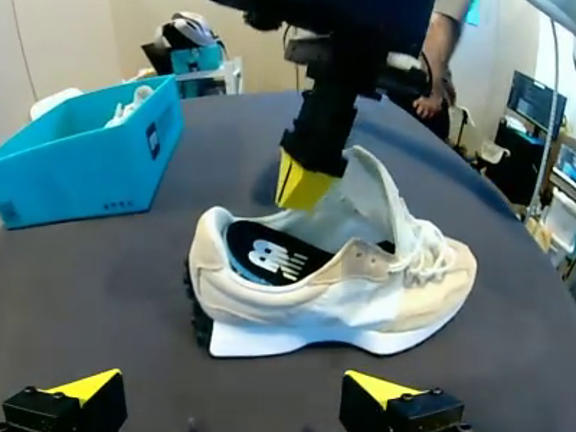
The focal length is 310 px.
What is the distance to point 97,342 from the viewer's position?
239 millimetres

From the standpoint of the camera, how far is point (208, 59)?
169.5cm

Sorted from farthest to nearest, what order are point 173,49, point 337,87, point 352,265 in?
point 173,49 > point 352,265 > point 337,87

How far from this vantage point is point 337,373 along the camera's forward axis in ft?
0.775

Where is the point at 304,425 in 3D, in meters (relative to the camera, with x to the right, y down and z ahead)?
(0.019, 0.161, 0.197)

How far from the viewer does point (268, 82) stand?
88.09 inches

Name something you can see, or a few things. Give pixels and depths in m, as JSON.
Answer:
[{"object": "shoe", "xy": [340, 268], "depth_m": 0.203}]

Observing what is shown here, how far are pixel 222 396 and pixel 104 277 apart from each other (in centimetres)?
20.7

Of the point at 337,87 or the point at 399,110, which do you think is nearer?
the point at 337,87

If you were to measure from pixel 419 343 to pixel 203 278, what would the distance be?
0.214 metres

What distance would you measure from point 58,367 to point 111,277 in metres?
0.128

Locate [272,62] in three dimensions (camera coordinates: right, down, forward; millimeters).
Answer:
(-70, -1184, 2141)

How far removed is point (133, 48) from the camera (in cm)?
207.4

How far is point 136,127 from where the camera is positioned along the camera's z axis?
0.377 m

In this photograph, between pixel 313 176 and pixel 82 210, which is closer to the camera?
pixel 313 176

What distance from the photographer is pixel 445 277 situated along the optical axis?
25.0 cm

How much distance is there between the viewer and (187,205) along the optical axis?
1.398 feet
